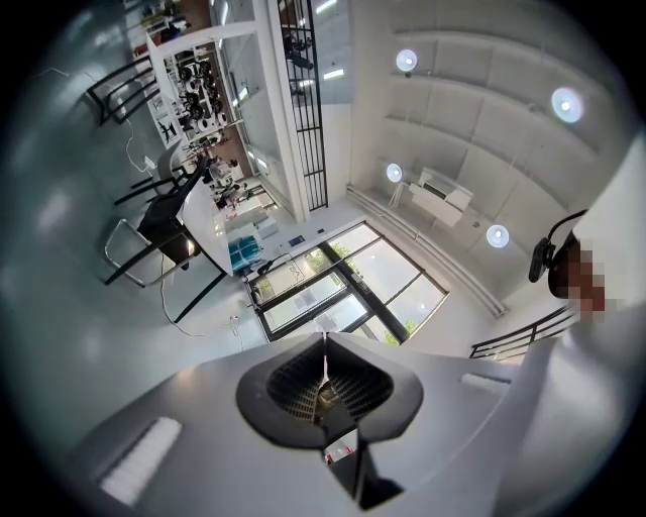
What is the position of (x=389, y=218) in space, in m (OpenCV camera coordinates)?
(2.086, -1.255, 4.461)

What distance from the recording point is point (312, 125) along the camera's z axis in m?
3.285

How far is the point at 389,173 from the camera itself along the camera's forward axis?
12.509 ft

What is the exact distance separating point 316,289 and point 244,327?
76.47 inches

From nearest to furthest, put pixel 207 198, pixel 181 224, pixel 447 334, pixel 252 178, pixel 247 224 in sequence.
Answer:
pixel 181 224 → pixel 207 198 → pixel 447 334 → pixel 247 224 → pixel 252 178

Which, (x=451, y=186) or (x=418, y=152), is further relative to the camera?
(x=418, y=152)

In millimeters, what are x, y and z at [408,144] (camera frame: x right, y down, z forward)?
(2615, -3469, 3645)

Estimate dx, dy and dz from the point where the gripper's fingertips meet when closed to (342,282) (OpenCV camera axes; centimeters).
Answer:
(52.6, 56.1, 382.2)

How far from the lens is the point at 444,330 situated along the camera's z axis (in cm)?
268.3

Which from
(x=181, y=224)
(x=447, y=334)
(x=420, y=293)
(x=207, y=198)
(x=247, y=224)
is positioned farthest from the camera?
(x=247, y=224)

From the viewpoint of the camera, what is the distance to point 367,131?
13.147 ft

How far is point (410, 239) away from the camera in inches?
163.15

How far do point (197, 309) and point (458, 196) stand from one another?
23.398 ft

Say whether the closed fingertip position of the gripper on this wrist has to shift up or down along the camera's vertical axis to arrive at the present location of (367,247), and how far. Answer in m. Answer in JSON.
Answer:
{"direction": "up", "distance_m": 0.386}

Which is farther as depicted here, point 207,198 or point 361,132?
point 361,132

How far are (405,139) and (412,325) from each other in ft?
17.139

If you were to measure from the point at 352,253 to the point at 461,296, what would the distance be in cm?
320.2

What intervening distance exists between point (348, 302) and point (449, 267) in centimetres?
281.8

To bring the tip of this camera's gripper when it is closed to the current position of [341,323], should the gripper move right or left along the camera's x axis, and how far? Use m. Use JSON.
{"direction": "right", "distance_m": 0.434}

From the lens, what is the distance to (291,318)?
347.4 centimetres

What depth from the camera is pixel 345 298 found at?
12.010 feet

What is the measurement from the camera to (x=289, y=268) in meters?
4.344

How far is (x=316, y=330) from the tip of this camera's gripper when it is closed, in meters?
3.523

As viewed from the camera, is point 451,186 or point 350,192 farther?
point 350,192

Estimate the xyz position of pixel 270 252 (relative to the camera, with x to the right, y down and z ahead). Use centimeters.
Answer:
(-152.6, -17.0, 433.0)

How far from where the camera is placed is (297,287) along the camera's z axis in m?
3.906

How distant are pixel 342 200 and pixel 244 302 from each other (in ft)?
15.607
